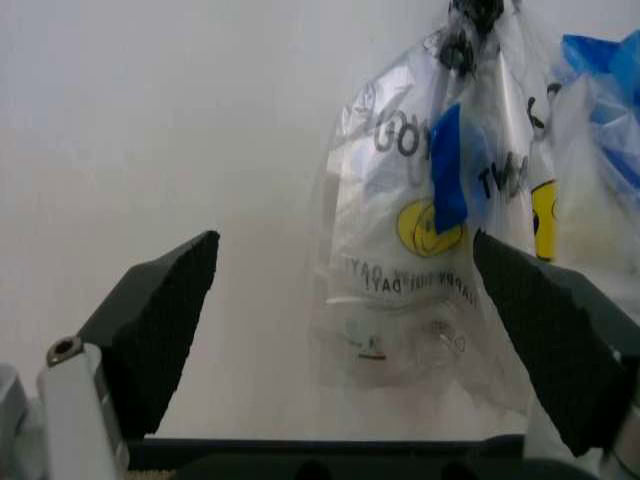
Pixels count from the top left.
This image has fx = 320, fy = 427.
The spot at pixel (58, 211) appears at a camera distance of 0.453 metres.
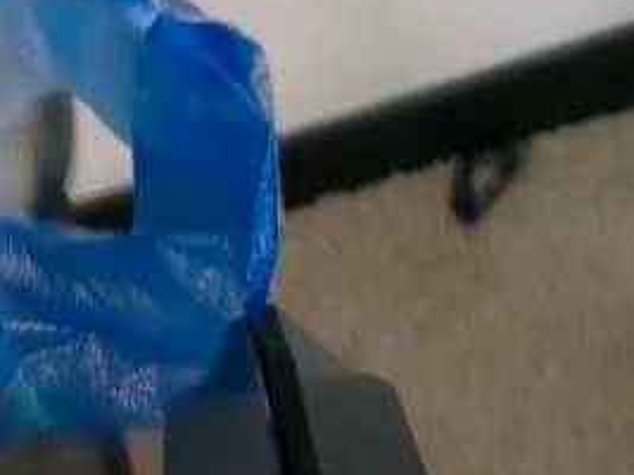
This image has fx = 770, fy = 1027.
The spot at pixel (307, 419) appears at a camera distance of 0.110 metres.
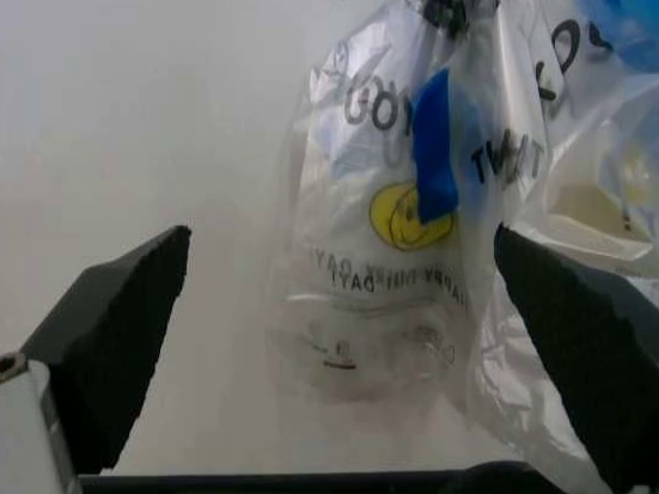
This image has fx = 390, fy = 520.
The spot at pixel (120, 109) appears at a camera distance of 0.416 metres.
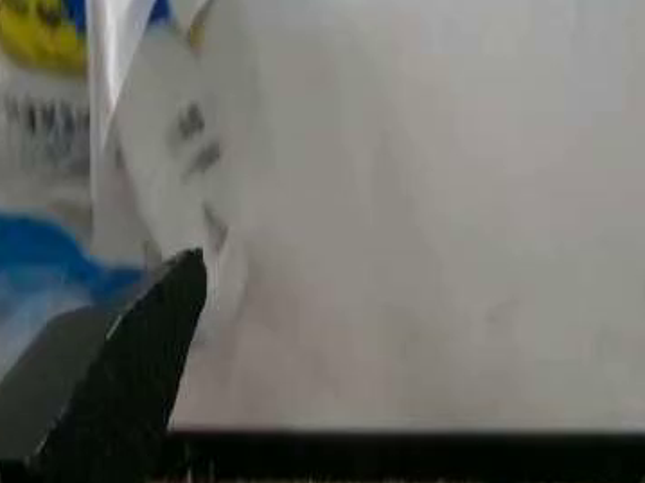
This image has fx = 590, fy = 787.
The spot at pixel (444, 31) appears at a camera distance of 0.490 metres.
